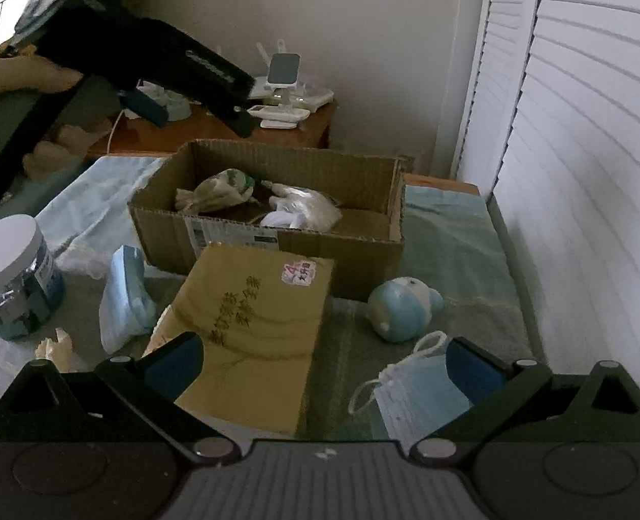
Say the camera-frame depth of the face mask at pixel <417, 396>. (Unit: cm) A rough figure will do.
Close to 17 cm.
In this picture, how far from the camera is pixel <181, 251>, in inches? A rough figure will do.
The depth is 12 in.
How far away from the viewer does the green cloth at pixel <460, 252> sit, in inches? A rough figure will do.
Approximately 14 in.
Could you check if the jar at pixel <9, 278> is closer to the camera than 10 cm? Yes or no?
No
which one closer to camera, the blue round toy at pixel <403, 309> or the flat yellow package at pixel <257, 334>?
Looks like the flat yellow package.
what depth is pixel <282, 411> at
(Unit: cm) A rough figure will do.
17 cm, roughly.
